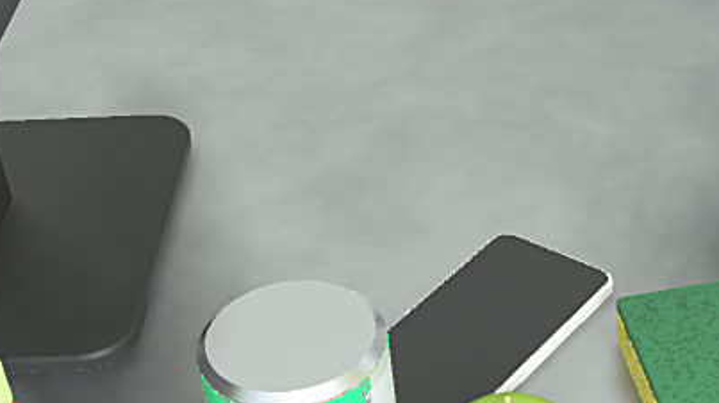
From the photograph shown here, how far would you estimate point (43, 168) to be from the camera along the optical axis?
2.857 feet

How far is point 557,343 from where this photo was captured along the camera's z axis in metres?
0.714

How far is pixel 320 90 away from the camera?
36.69 inches

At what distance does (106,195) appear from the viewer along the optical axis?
2.765 feet

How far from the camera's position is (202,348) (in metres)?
0.575
